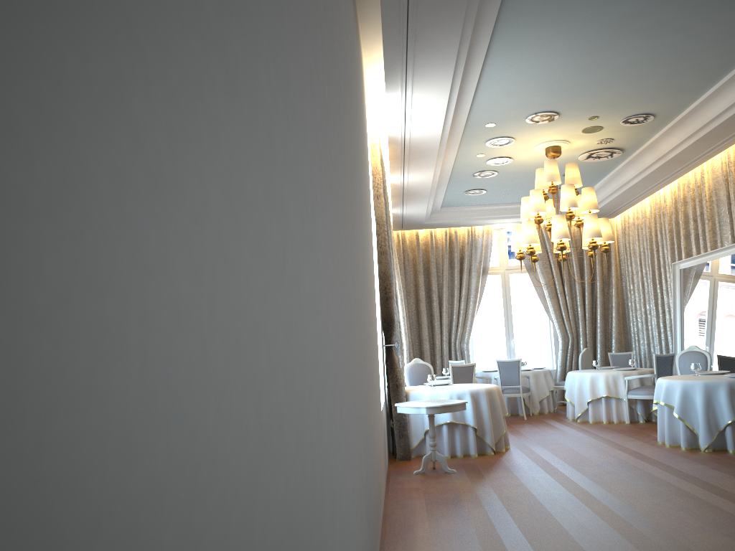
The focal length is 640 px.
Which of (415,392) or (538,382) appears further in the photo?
(538,382)

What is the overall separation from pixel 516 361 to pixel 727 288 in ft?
12.3

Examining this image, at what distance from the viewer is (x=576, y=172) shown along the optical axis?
9.44m

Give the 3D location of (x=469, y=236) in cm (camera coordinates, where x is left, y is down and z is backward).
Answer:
(-230, -89, -1442)

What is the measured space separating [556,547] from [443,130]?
207 inches

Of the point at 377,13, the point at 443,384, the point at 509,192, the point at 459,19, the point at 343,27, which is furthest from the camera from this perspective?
the point at 509,192

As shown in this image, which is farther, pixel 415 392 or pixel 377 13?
pixel 415 392

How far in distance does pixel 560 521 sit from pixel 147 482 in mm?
5008

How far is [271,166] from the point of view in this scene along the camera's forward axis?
1158 mm

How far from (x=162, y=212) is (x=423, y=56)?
5694mm

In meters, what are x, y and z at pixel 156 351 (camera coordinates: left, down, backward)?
(0.19, 0.07, -0.56)

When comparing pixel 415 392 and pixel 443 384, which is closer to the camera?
pixel 415 392

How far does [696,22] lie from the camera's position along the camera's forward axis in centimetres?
604

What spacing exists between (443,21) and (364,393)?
326cm

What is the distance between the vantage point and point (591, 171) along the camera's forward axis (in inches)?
439

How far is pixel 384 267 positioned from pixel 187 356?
7.47m

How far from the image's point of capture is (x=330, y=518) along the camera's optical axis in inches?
68.8

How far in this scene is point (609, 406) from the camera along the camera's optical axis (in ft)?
34.8

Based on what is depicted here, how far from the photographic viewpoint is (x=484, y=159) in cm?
1016

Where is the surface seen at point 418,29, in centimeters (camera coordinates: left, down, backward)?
(-43, -208, -538)

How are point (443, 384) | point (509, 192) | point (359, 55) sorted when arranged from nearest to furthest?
point (359, 55)
point (443, 384)
point (509, 192)

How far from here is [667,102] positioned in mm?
8054

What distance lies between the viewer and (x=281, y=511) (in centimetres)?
107
